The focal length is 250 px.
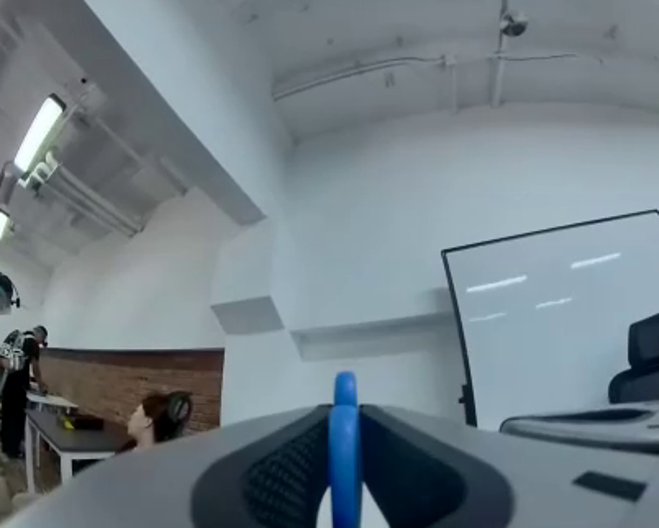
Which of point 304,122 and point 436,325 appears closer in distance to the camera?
point 436,325

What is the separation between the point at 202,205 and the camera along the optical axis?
2.24 metres

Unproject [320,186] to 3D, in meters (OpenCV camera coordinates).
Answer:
(-0.067, -0.550, 1.717)

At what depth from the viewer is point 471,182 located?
1342 mm

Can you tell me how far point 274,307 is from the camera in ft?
4.01

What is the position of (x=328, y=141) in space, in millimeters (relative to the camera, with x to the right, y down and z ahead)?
(-17, -1014, 1960)

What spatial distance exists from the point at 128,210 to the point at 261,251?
252.6 cm

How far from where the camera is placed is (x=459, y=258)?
98.9 cm

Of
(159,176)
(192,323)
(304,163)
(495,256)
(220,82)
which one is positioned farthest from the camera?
(159,176)

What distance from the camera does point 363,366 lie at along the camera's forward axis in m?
1.21

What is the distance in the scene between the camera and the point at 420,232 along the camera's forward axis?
1.30m

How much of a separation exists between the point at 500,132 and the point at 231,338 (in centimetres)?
229.4

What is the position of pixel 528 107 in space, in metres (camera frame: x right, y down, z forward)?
(1.618, -1.354, 1.522)

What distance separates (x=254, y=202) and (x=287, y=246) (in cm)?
32.0

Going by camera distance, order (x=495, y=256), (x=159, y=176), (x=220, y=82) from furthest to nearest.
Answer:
(x=159, y=176) > (x=220, y=82) > (x=495, y=256)

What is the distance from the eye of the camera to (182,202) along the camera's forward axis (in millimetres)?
2425

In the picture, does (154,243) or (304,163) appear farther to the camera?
(154,243)

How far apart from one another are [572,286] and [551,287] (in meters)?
0.10

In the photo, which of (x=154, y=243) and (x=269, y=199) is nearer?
(x=269, y=199)

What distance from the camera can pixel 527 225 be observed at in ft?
3.63

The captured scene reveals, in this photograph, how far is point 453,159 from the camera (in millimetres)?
1470

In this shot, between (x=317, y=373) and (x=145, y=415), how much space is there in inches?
35.23

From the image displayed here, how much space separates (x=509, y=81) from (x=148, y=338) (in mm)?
3513
